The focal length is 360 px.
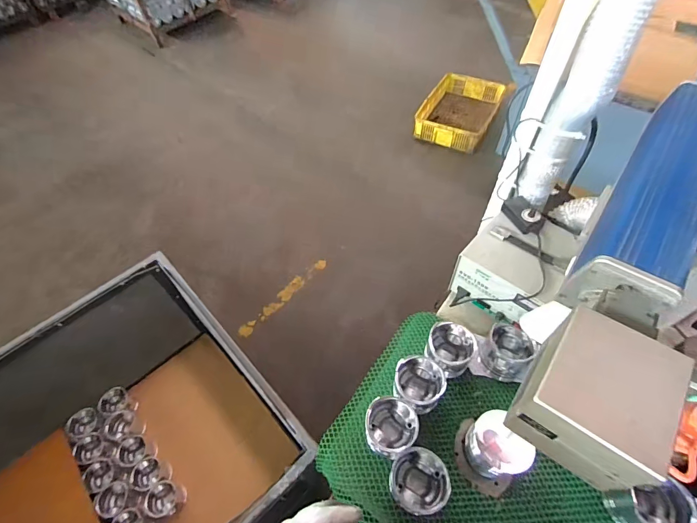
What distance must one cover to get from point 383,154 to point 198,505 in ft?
6.396

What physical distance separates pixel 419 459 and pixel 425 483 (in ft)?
0.179

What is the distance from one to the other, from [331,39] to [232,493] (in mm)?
2634

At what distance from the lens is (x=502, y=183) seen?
85.2 centimetres

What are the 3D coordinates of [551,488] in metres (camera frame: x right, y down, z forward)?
(0.339, 0.380, 0.603)

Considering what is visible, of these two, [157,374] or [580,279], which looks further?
[157,374]

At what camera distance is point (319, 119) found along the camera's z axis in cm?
230.9

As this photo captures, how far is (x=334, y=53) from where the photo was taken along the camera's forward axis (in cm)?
247.3

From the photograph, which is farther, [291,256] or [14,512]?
[291,256]

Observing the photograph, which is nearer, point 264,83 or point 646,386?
point 646,386

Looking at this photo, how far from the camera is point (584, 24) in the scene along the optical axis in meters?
0.577

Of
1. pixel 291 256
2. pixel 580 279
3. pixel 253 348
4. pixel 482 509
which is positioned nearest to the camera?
pixel 580 279

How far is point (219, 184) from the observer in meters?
2.130

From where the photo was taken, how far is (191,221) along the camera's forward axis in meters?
2.039

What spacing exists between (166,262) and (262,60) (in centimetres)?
180.4

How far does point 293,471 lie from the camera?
28.36 inches

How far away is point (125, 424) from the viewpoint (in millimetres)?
1157

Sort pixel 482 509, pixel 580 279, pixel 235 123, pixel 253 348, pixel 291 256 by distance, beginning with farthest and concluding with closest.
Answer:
pixel 235 123 > pixel 291 256 > pixel 253 348 > pixel 482 509 > pixel 580 279

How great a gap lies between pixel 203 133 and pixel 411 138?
50.91 inches

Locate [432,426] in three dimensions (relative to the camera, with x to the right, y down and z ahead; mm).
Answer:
(158, 312, 679)

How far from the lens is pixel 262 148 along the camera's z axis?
217.4cm

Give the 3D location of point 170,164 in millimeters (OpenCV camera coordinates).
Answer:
(-1068, -584, 2133)

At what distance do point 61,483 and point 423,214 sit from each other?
6.069ft
